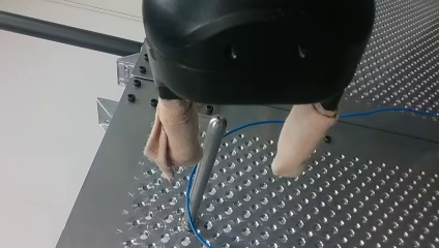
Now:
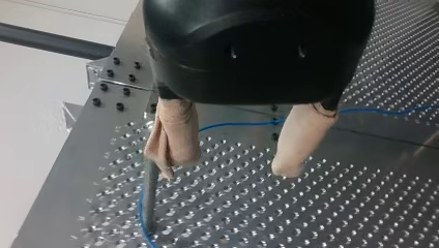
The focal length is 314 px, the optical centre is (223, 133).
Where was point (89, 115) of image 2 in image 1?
[125, 111]
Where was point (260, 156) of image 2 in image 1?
hidden
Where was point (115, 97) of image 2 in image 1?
[149, 93]
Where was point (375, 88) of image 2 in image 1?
[391, 85]
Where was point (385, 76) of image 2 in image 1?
[401, 74]
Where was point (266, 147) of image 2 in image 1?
hidden
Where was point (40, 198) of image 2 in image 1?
[86, 193]
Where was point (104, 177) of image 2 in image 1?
[144, 171]
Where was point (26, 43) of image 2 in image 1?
[52, 38]
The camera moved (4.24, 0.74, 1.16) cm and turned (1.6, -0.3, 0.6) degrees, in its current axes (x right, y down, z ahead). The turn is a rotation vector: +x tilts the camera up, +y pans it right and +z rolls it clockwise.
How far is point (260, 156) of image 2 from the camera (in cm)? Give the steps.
Same point in image 1: hidden, so can't triangulate
Depth ≈ 41.3 cm
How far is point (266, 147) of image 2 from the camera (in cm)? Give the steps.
Same point in image 1: hidden, so can't triangulate
Depth ≈ 42.2 cm
